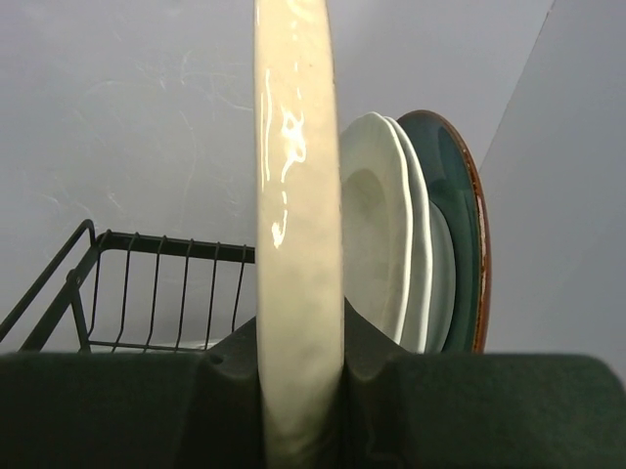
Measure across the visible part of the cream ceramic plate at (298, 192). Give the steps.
True span ≈ 1.5 cm
Opposite edges: (257, 234), (340, 233)
Span in pixels = √((340 - 257)² + (234 - 233)²) = 83 px
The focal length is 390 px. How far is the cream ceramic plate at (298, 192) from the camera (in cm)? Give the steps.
Distance from the camera = focal length × true span / span in pixels = 390 × 1.5 / 83 = 7.0 cm
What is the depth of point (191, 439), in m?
0.037
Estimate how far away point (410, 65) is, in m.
0.454
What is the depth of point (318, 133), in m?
0.071
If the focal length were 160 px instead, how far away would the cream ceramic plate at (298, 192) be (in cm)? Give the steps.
Distance from the camera = focal length × true span / span in pixels = 160 × 1.5 / 83 = 2.9 cm
